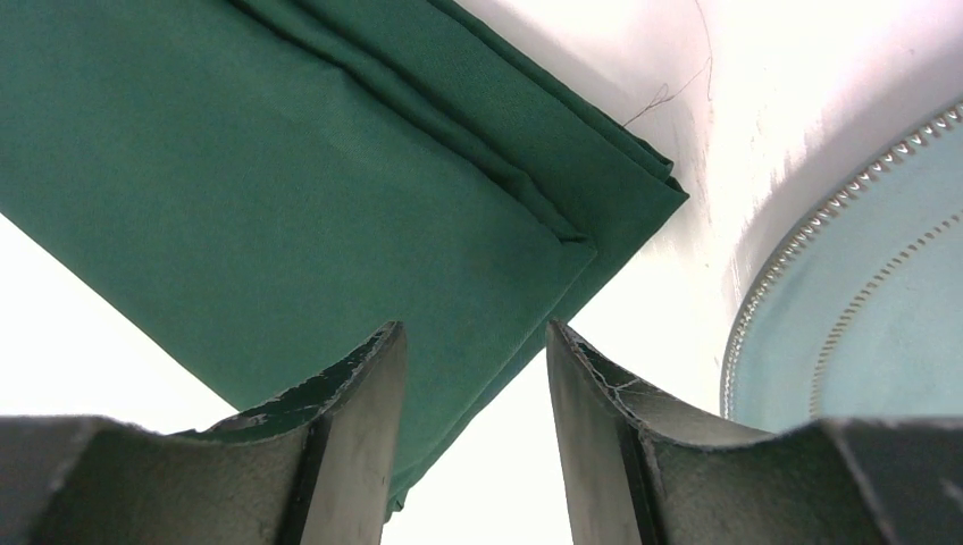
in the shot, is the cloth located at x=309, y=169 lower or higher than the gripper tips higher
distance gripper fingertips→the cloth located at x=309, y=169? 106 mm
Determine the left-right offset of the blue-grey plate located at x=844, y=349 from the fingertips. right by 121 mm
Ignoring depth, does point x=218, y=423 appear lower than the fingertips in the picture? yes
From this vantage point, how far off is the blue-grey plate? 159 mm
